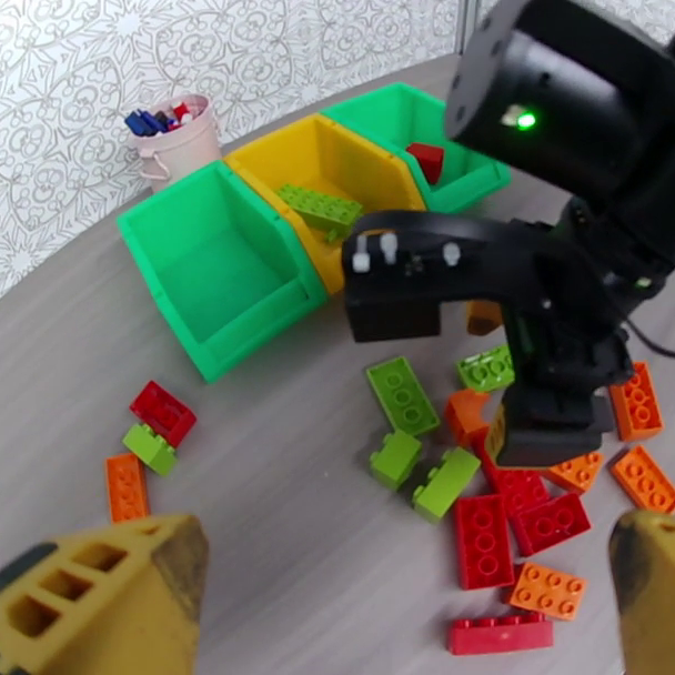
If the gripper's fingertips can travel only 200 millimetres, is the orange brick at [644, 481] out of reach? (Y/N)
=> Y.
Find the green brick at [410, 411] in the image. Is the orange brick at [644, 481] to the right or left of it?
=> Right.
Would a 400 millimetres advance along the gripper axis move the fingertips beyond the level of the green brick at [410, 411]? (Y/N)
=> Y.
